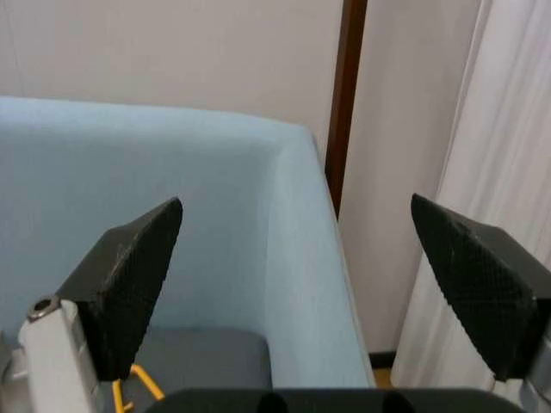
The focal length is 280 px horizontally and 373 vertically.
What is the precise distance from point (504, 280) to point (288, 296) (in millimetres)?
358

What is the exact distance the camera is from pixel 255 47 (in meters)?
0.66

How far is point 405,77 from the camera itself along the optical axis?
75.2 cm

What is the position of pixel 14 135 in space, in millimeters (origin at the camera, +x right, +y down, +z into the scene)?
(-512, -107, 543)

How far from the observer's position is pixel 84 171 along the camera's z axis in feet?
1.88

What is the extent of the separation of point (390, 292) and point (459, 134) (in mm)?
460

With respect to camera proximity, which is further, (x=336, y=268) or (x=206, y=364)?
(x=206, y=364)

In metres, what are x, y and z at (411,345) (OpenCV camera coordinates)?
(0.507, 0.377, 1.002)

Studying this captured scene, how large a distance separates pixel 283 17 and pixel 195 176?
1.131 feet

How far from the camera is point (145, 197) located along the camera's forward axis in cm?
59.8

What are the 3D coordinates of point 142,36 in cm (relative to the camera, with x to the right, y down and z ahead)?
(-29.9, -29.4, 63.1)

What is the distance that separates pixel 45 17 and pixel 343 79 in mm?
658

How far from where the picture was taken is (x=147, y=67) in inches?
25.68

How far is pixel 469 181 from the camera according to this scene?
2.497ft

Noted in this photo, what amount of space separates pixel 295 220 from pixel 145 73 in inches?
18.33

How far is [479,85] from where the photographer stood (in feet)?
2.38

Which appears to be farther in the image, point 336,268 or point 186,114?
point 186,114

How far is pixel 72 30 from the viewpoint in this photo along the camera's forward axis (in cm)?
61.4

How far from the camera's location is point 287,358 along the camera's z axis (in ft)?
1.37

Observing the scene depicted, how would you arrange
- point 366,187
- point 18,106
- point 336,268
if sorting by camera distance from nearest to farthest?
point 336,268
point 18,106
point 366,187

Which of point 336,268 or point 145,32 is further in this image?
point 145,32

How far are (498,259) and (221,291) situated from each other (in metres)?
0.64

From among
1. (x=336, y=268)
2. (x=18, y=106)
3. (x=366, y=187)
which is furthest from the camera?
(x=366, y=187)
